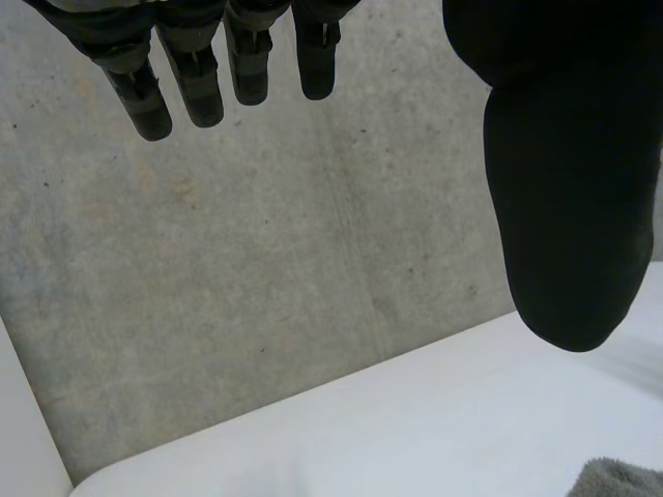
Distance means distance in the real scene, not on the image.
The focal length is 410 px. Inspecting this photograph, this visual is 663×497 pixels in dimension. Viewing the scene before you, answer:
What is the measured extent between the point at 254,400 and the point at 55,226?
435 mm

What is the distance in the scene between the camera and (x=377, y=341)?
30.45 inches

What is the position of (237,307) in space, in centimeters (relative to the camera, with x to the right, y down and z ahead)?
(-16.5, 9.6, 70.6)

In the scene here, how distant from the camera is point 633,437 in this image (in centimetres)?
45.0

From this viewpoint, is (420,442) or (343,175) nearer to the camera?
(420,442)

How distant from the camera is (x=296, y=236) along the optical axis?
2.359 ft

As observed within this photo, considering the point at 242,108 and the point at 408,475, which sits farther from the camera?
the point at 242,108

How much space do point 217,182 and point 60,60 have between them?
0.943 ft

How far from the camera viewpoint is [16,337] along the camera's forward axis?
62.8 centimetres

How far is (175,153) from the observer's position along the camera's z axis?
660 mm

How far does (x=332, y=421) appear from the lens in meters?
0.633

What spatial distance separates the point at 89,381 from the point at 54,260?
205mm

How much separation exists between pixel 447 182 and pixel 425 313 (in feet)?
0.836

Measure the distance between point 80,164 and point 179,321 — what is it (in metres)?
0.294

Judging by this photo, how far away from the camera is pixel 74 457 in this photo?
0.664m

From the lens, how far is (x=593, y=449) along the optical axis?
1.469 feet

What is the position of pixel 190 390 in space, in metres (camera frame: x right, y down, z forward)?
(-0.247, 0.241, 0.701)

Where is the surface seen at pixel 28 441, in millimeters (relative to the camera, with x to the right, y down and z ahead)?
(-439, 275, 583)

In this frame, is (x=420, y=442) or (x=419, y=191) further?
(x=419, y=191)

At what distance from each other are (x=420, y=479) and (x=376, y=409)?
0.163m

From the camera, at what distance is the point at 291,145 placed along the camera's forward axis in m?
0.701
